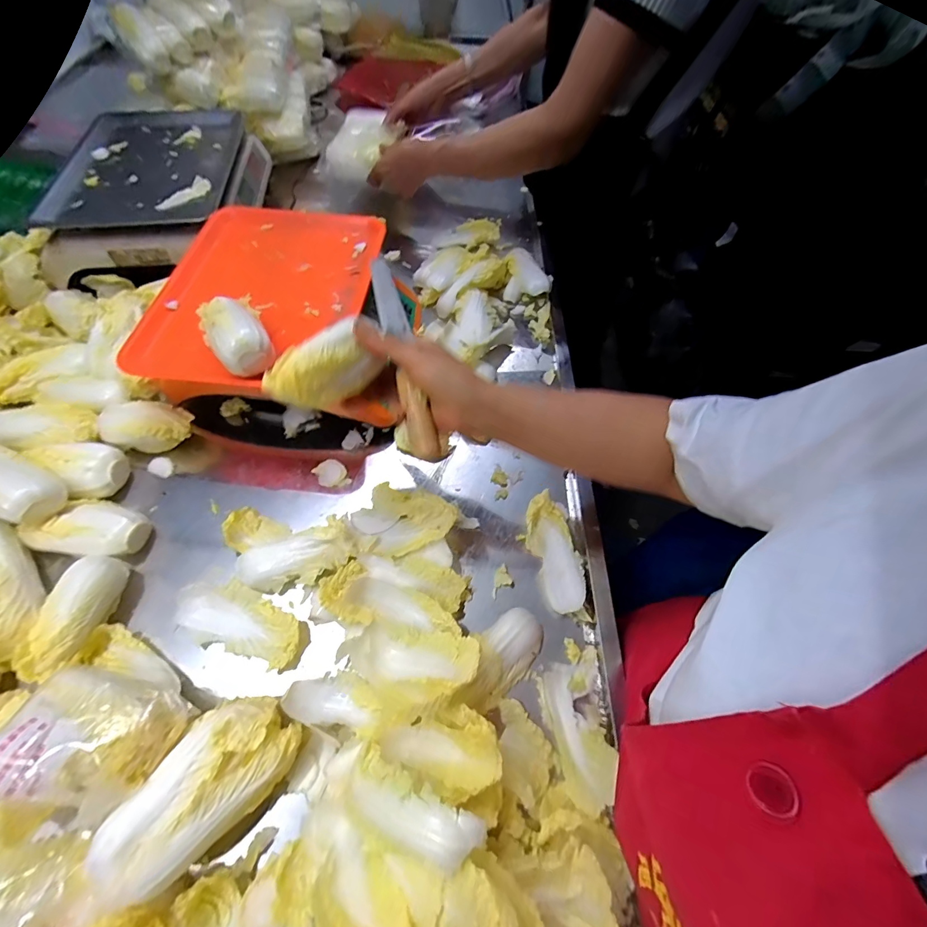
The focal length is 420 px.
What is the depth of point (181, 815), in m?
0.30
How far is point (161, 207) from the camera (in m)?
0.62
